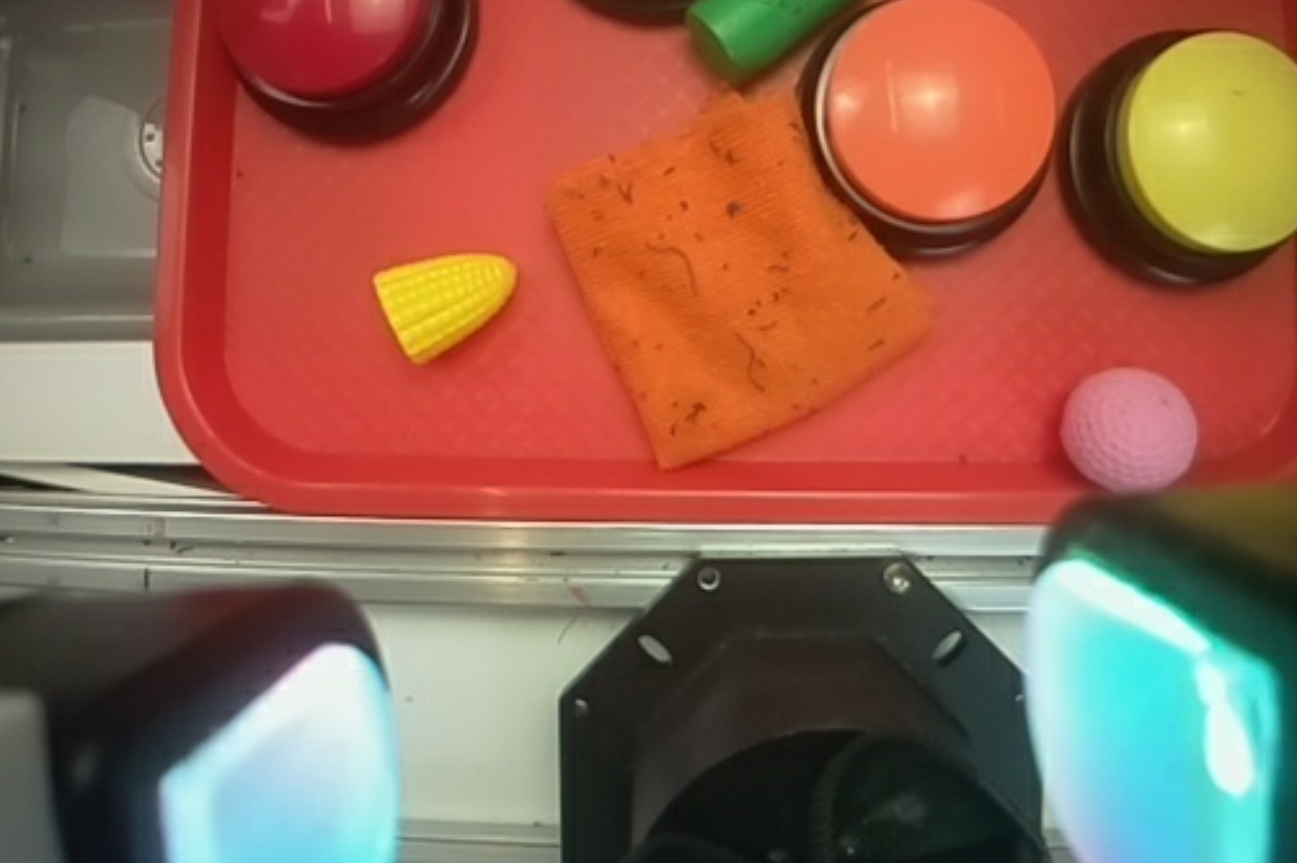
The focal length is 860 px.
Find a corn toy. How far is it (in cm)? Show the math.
Location: (448, 303)
Opposite edges: (388, 325), (510, 264)
Span in pixels = sqrt((510 - 388)^2 + (325 - 264)^2) = 136 px
Actual span ≈ 4.3 cm
Depth = focal length * actual span / span in pixels = 860 * 4.3 / 136 = 27.2 cm
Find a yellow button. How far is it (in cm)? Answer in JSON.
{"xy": [1223, 140], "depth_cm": 26.0}
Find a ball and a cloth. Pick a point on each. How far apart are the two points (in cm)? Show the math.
Ball: pixel (1130, 430), depth ≈ 26.3 cm
Cloth: pixel (729, 272), depth ≈ 26.3 cm
Gap in the image plane ≈ 13.5 cm
Depth gap = 26.3 - 26.3 = 0.0 cm
Total distance = sqrt(gap in the image plane^2 + depth gap^2) = sqrt(13.5^2 + 0.0^2) = 13.5 cm
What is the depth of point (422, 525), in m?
0.278
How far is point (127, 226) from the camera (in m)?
0.291
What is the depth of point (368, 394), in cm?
28.4
